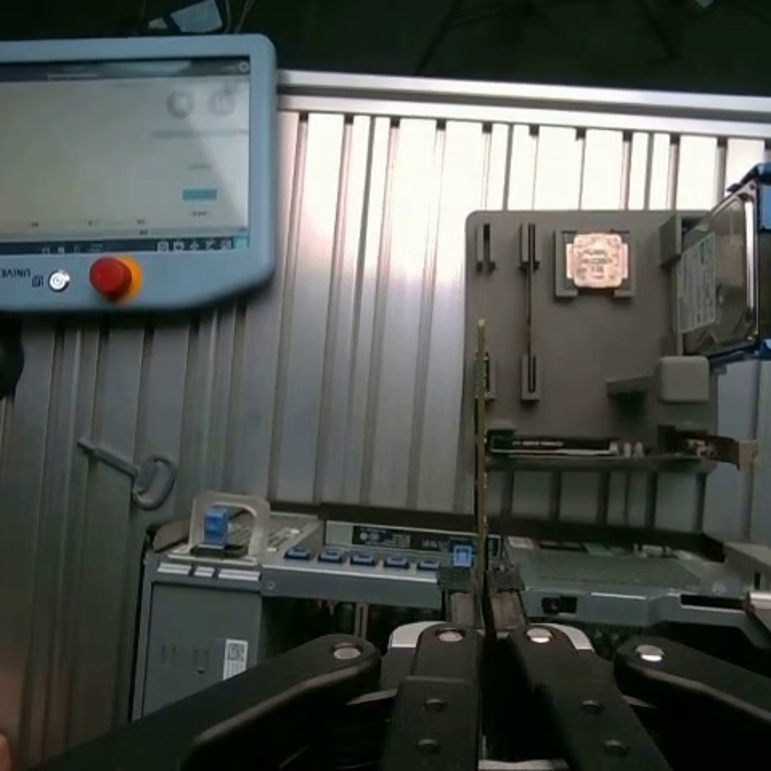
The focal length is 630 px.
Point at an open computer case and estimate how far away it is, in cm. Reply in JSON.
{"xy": [566, 569], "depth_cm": 41.8}
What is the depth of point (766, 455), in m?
0.527
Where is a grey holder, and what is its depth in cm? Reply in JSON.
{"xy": [566, 370], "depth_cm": 52.3}
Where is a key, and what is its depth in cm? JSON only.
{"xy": [134, 469], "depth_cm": 53.9}
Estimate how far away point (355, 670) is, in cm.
9.5
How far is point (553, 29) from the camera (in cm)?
136.4
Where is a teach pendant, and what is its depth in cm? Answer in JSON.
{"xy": [85, 161], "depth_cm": 52.1}
